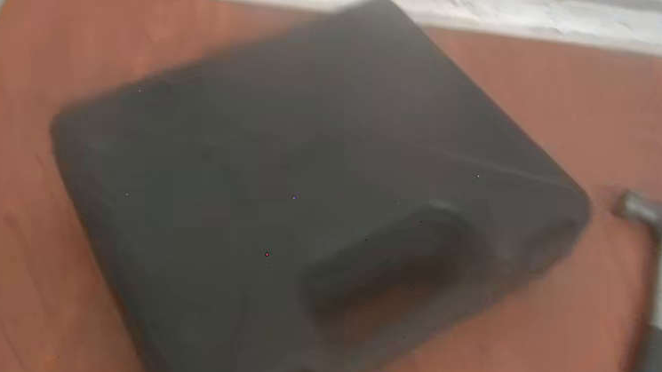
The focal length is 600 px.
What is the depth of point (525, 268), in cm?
29.3
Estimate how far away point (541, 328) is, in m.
0.331
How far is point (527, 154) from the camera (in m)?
0.315
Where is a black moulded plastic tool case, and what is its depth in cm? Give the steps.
Pixel: (291, 221)
Opposite edges: (116, 300), (516, 124)
Size in the image = √((516 - 116)² + (300 - 124)²) = 437 px
Real size ≈ 22.7 cm
Depth = focal length × real size / size in the image = 600 × 22.7 / 437 = 31.2 cm
